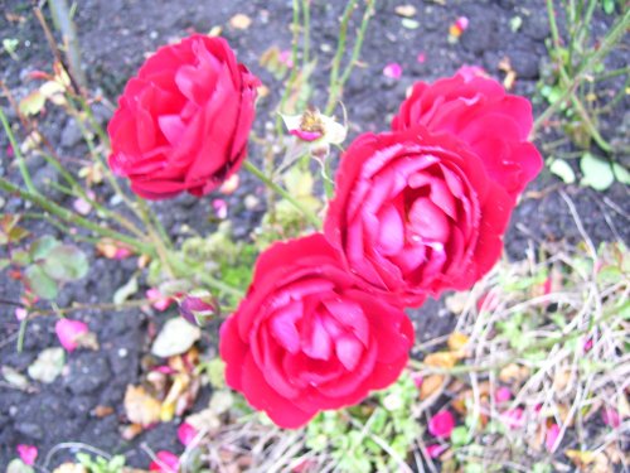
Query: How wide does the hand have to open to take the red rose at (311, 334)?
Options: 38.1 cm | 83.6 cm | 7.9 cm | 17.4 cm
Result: 7.9 cm
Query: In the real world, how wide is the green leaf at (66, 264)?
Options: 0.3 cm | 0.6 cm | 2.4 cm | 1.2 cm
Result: 2.4 cm
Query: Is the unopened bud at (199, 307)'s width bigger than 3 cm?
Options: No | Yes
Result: No
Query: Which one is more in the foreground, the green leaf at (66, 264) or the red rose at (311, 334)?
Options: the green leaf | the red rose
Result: the red rose
